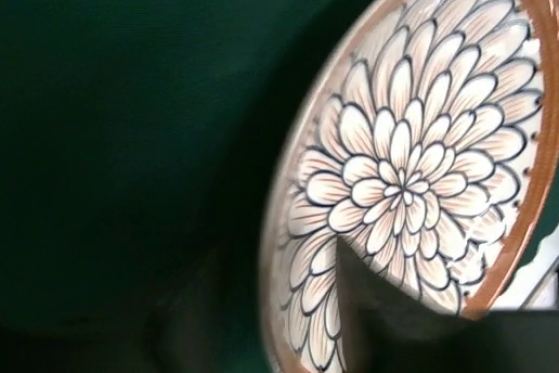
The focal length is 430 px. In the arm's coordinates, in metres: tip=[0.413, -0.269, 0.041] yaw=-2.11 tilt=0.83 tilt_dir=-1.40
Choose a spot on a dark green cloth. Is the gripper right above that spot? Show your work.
Dark green cloth: at (135, 67)
Where the gripper would land: (252, 226)
Error right in the picture ≈ -0.036 m
Error up in the picture ≈ 0.061 m
Picture right, in the arm's axes = (cos(yaw), sin(yaw)) = (cos(-2.11), sin(-2.11)) = (-0.513, -0.858)
Picture up, in the arm's axes = (-sin(yaw), cos(yaw)) = (0.858, -0.513)
Move = error right × picture right + error up × picture up = -0.036 × (-0.513, -0.858) + 0.061 × (0.858, -0.513) = (0.071, 0.000) m
Target = tip + move = (0.413, -0.269) + (0.071, 0.000) = (0.484, -0.269) m
Distance to move = √(0.071² + 0.000²) = 0.071 m
Lined up (within 0.02 m)? 0.071 ≥ 0.02, so no
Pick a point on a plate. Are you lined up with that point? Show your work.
Plate: at (419, 156)
Where the gripper would land: (252, 226)
Error right in the picture ≈ 0.094 m
Error up in the picture ≈ 0.012 m
Picture right, in the arm's axes = (cos(yaw), sin(yaw)) = (cos(-2.11), sin(-2.11)) = (-0.513, -0.858)
Picture up, in the arm's axes = (-sin(yaw), cos(yaw)) = (0.858, -0.513)
Move = error right × picture right + error up × picture up = 0.094 × (-0.513, -0.858) + 0.012 × (0.858, -0.513) = (-0.038, -0.087) m
Target = tip + move = (0.413, -0.269) + (-0.038, -0.087) = (0.375, -0.356) m
Distance to move = √((-0.038)² + (-0.087)²) = 0.095 m
Lined up (within 0.02 m)? 0.095 ≥ 0.02, so no
